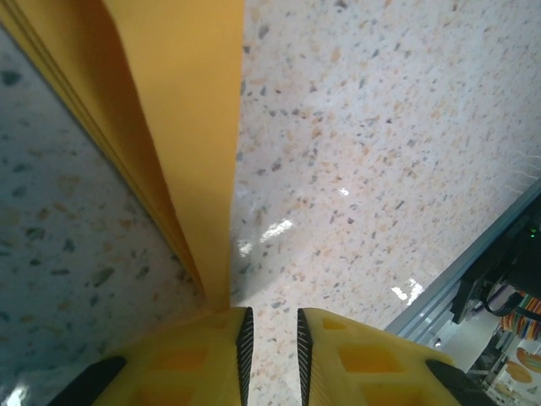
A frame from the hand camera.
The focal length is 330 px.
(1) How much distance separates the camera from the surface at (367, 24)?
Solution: That's 82 millimetres.
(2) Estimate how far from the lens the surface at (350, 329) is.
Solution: It's roughly 74 millimetres from the lens.
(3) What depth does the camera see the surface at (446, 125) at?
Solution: About 136 millimetres from the camera.
